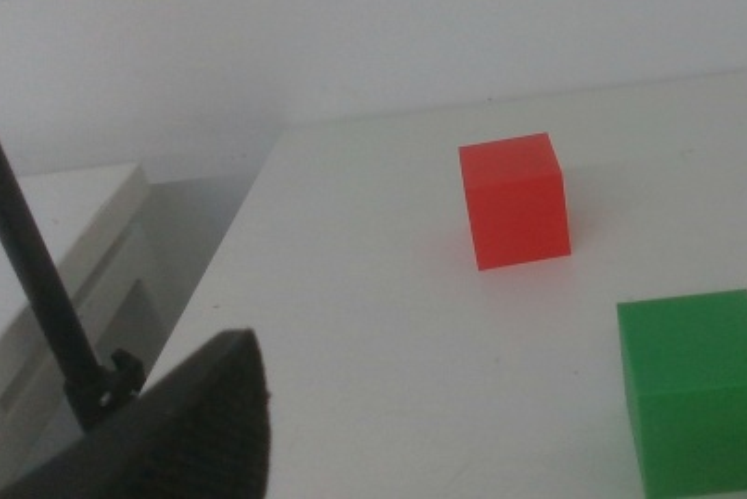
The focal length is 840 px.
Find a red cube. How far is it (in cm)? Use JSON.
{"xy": [512, 177], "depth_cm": 43.6}
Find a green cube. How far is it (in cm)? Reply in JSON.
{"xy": [694, 338], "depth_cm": 30.9}
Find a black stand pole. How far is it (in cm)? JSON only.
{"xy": [101, 388], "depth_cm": 48.5}
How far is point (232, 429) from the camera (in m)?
0.105
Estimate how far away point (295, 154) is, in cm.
63.4
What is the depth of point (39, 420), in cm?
48.3
